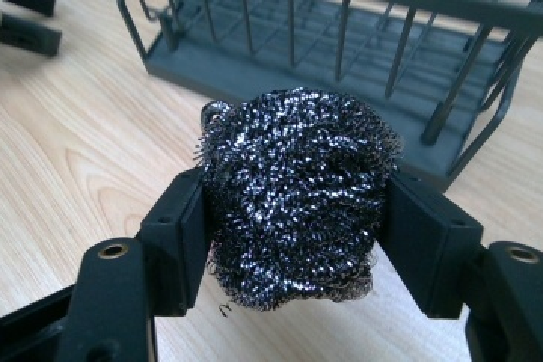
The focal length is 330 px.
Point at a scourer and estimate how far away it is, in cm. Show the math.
Position in the image: (302, 148)
Edge pixels: (295, 89), (311, 295)
Size in pixels = √((311 − 295)² + (295 − 89)²) = 207 px
Physical size ≈ 5.2 cm
Distance from the camera = focal length × physical size ÷ size in pixels = 330 × 5.2 ÷ 207 = 8.3 cm
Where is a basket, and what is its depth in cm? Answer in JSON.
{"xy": [424, 56], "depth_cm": 20.3}
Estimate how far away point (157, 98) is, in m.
0.24
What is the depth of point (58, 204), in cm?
19.9
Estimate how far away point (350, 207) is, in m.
0.08
